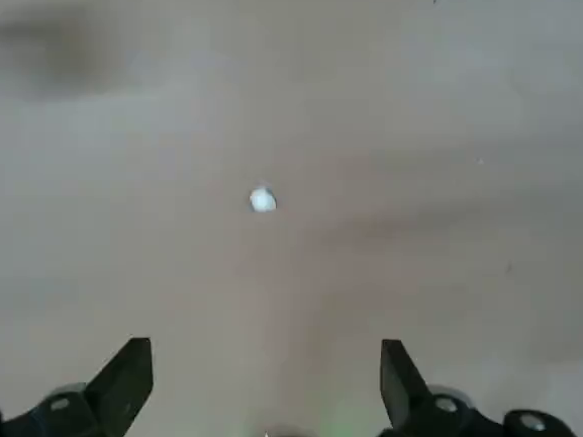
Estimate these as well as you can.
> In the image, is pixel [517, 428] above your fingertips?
no
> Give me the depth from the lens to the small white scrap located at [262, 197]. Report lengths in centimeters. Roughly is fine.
55 cm
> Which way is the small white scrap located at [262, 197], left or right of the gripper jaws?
left
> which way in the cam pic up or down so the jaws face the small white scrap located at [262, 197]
up
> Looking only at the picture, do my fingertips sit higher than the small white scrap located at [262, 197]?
no
